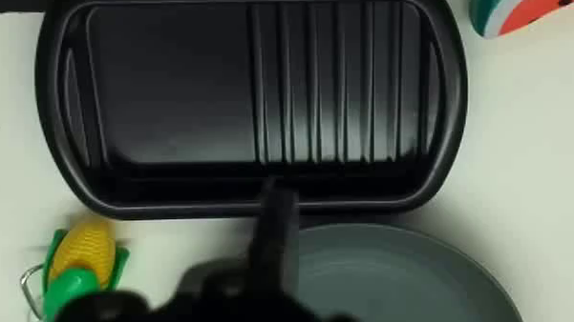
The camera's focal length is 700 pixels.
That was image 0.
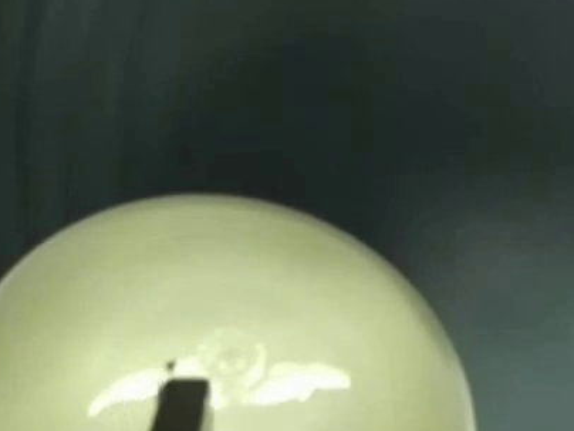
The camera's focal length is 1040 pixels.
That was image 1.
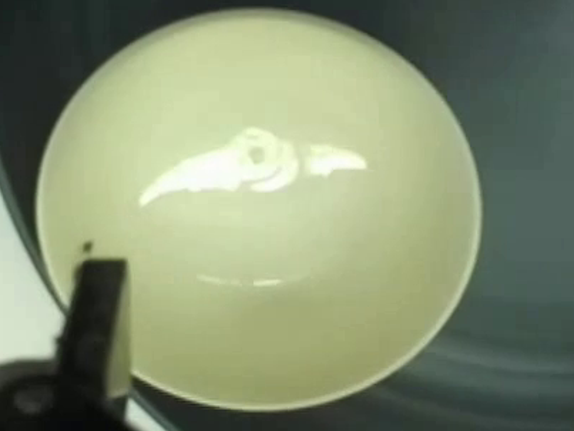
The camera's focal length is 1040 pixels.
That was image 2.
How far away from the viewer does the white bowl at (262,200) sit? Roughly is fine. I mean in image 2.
Approximately 19 cm.
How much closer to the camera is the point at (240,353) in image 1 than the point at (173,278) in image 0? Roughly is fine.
35 cm.
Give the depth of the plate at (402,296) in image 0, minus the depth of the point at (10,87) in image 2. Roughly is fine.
29 cm.
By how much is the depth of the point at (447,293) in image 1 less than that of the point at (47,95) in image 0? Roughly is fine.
23 cm.
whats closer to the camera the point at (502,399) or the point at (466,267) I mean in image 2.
The point at (466,267).
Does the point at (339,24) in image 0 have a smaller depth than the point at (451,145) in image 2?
No.
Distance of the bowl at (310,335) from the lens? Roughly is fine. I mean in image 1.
Approximately 16 cm.
